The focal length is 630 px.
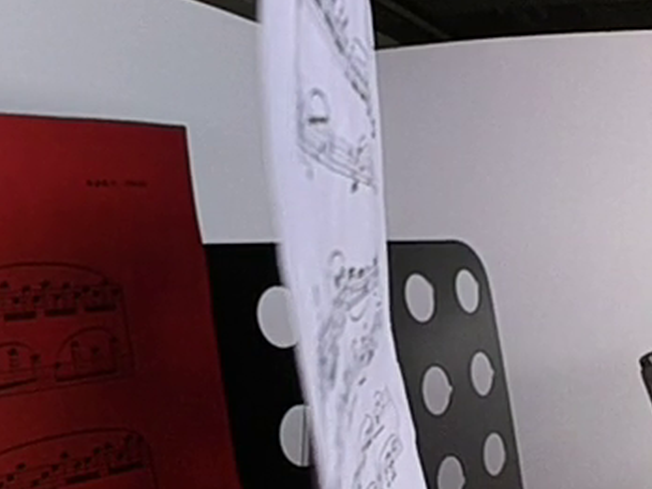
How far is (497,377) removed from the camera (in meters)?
0.318

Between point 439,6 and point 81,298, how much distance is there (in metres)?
4.065

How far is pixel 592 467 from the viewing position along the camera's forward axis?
635 millimetres

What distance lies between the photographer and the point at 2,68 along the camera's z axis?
46.4cm

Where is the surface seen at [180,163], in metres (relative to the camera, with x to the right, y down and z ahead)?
(-0.046, -0.025, 0.194)

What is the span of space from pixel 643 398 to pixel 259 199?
488mm

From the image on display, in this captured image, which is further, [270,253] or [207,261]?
[270,253]

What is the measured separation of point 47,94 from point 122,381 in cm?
41.9

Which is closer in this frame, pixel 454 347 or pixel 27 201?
pixel 27 201

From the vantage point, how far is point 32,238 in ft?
0.517

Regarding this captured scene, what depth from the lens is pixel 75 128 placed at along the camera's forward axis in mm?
173

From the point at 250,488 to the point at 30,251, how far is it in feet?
0.323

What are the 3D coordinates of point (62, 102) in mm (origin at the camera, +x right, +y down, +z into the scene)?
(-232, -126, 515)

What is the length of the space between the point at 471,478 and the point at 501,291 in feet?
1.475

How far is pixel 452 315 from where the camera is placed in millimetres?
300

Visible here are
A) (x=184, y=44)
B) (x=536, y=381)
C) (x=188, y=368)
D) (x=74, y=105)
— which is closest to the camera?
(x=188, y=368)

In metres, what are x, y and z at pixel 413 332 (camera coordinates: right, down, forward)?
(0.038, 0.039, 0.273)

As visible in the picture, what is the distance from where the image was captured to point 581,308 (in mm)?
650

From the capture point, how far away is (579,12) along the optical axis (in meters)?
3.508

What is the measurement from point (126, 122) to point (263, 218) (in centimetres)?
56.2

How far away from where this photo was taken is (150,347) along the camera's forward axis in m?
0.174

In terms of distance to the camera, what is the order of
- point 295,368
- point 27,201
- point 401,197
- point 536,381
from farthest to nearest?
point 401,197, point 536,381, point 295,368, point 27,201

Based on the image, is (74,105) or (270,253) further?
(74,105)
